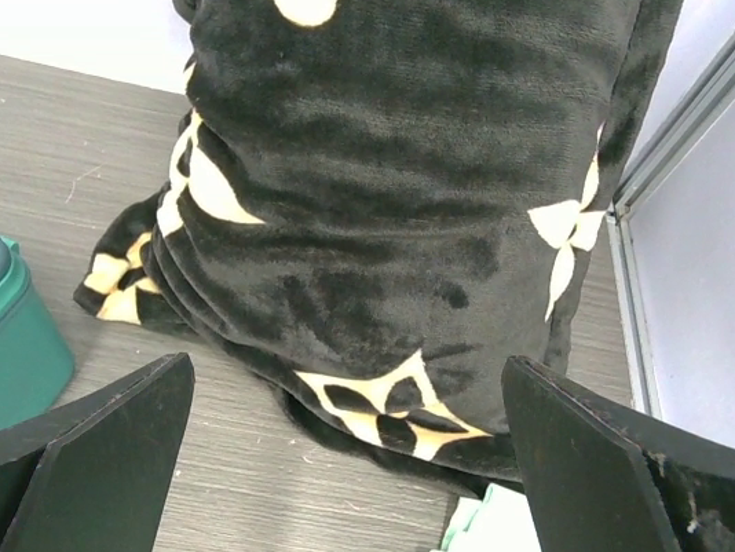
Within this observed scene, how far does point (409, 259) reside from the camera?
13.15 inches

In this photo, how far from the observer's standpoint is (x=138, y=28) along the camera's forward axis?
0.602 m

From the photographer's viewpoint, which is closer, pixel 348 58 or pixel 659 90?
pixel 348 58

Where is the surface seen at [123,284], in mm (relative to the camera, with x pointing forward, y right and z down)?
(453, -208, 7)

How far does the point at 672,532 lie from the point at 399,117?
0.261m

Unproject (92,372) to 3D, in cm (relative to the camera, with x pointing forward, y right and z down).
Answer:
(42.0, -21.9, 7.7)

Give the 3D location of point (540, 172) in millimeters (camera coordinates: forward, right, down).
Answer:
(330, 104, -62)

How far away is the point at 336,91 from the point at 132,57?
1.451 ft

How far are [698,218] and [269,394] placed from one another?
44.9 cm

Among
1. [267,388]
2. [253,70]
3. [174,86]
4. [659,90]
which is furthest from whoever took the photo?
[174,86]

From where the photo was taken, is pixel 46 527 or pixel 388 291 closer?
pixel 46 527

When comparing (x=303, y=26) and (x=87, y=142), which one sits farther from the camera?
(x=87, y=142)

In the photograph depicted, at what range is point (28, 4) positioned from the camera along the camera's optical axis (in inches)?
23.53

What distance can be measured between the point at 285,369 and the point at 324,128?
0.613 ft

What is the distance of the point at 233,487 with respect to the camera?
1.275ft

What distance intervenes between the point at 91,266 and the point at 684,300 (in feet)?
1.798

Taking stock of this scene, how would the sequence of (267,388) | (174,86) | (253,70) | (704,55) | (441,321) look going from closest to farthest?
(253,70) → (441,321) → (267,388) → (704,55) → (174,86)

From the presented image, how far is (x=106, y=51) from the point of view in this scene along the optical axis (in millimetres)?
628

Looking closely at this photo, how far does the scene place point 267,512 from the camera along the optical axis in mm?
383

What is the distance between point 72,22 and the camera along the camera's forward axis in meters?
0.608

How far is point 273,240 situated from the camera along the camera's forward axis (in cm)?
34.8

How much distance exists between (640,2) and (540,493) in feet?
1.132

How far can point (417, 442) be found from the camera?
405 mm
